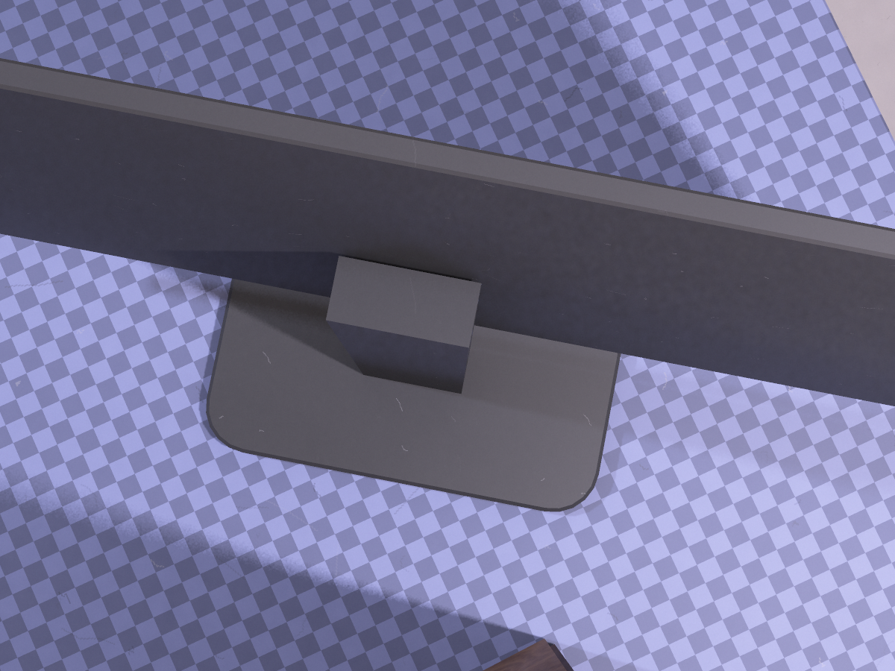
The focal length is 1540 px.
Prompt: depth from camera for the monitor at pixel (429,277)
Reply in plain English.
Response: Somewhere near 58.4 centimeters.

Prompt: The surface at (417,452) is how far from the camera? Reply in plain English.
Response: Looks like 84.6 centimeters.

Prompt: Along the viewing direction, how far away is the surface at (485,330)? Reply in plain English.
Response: Roughly 85.3 centimeters from the viewpoint.

